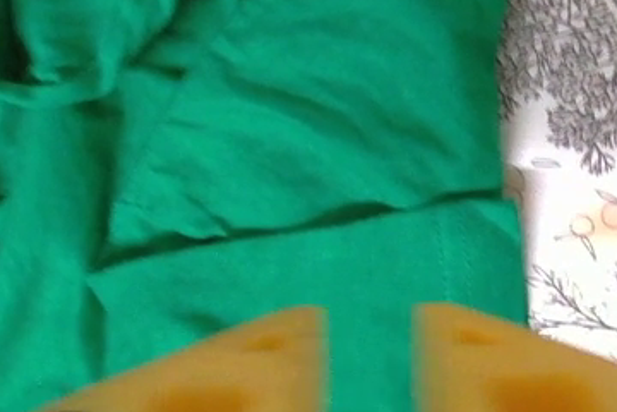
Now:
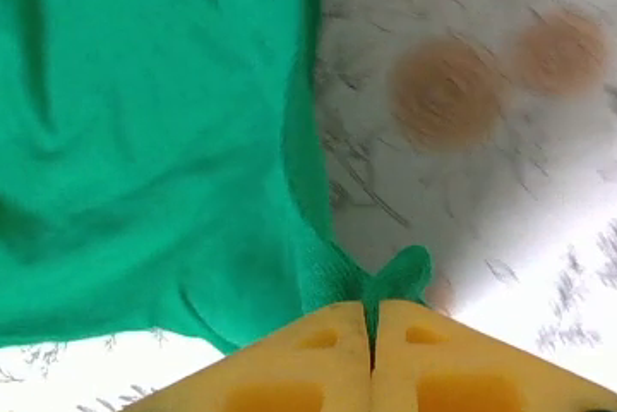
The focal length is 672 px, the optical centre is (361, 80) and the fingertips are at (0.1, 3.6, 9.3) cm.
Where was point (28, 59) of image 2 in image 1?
[90, 295]
